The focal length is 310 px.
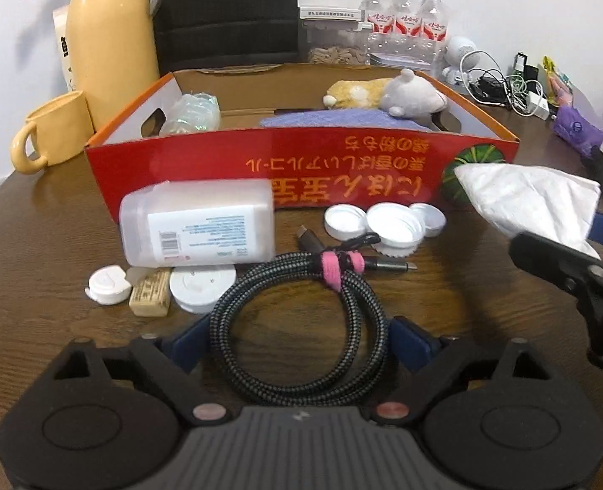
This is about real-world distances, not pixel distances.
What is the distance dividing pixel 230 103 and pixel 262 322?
12.51 inches

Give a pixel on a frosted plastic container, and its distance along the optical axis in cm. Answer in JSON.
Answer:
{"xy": [197, 227], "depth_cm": 14.9}

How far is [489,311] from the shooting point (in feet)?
0.54

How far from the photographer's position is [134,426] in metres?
0.05

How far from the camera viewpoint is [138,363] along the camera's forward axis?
0.256 ft

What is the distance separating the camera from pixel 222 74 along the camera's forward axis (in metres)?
0.34

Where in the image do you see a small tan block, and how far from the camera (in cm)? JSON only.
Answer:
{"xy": [151, 296], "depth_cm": 15.8}

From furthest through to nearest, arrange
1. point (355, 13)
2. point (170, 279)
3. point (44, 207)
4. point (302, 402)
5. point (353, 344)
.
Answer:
1. point (355, 13)
2. point (44, 207)
3. point (170, 279)
4. point (353, 344)
5. point (302, 402)

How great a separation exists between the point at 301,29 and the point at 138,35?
0.894ft

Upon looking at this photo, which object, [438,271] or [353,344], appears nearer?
[353,344]

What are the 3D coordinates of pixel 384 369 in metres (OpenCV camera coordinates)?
(0.040, 0.060, 0.139)

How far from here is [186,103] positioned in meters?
0.27

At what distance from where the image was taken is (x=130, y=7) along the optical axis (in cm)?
28.8

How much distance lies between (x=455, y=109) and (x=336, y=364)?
279 millimetres

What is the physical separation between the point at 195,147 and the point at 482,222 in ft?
0.74

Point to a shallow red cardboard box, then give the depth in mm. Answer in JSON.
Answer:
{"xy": [304, 160], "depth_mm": 196}

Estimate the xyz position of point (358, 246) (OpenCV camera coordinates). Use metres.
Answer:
(0.036, 0.001, 0.193)

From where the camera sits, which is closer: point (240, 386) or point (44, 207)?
point (240, 386)

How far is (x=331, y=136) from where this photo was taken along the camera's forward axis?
185mm

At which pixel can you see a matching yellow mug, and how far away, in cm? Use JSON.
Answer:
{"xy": [48, 135], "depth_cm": 28.6}

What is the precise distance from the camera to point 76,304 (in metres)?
0.16
